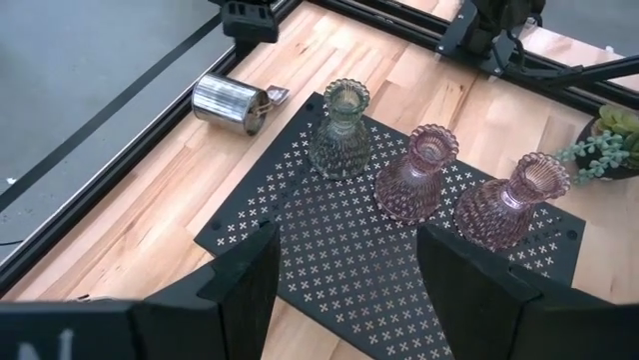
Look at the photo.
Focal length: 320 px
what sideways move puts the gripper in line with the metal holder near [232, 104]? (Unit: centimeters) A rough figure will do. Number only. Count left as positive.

14

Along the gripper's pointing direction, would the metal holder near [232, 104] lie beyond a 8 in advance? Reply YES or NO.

YES

